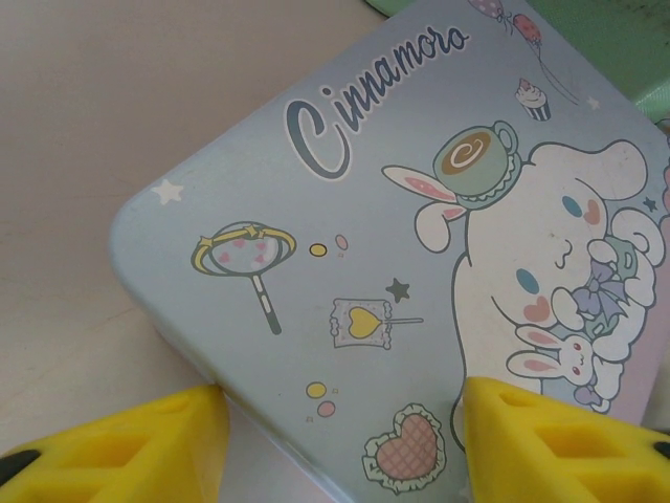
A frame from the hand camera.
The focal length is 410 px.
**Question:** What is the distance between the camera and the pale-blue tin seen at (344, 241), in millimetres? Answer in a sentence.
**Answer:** Measured from the camera, the pale-blue tin seen at (344, 241) is 96 millimetres away.

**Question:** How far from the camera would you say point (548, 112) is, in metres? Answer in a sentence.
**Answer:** Point (548, 112) is at a depth of 0.132 metres.

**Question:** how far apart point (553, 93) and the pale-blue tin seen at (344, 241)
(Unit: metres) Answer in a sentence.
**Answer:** The real-world distance between point (553, 93) and the pale-blue tin seen at (344, 241) is approximately 0.096 metres.

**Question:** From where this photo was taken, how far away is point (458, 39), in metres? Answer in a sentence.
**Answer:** Measured from the camera, point (458, 39) is 0.129 metres away.

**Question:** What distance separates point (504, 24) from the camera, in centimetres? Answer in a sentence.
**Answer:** Along the camera's viewing axis, point (504, 24) is 13.9 centimetres out.

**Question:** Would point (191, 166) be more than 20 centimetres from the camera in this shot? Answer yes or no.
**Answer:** no

